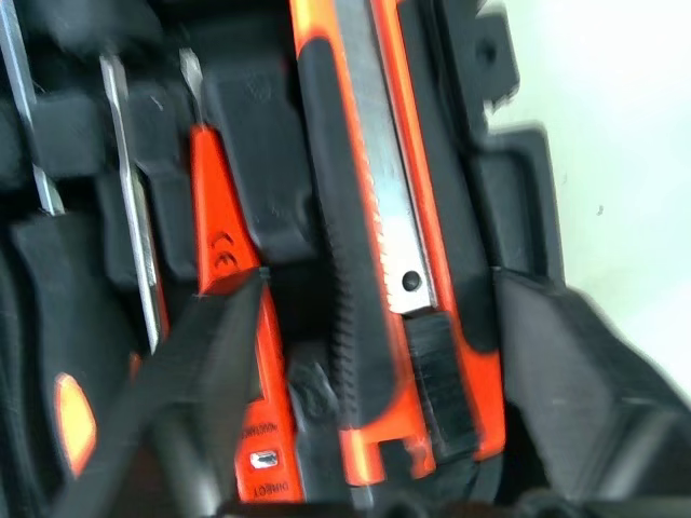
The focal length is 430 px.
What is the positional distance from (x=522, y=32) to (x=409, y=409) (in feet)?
0.316

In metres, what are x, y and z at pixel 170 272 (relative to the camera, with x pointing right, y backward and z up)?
(-0.043, -0.104, -0.003)

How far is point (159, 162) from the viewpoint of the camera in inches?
3.86

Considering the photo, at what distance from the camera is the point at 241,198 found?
0.099m

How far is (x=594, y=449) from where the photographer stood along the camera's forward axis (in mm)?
67

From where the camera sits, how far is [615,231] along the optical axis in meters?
0.109

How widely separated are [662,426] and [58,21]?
0.141m

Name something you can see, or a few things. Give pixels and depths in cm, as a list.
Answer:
- utility knife (373, 248): 9.7 cm

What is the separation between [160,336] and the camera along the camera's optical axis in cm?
10.3

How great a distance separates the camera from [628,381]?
2.53 inches

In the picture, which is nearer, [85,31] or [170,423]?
[170,423]

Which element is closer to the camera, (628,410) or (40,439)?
(628,410)

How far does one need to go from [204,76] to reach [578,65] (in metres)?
0.092

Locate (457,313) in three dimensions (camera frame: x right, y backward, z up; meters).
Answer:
(0.025, -0.097, -0.012)

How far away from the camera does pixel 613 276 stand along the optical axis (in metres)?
0.109

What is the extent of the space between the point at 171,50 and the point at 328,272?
0.069m

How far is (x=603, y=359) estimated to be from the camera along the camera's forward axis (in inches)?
2.67
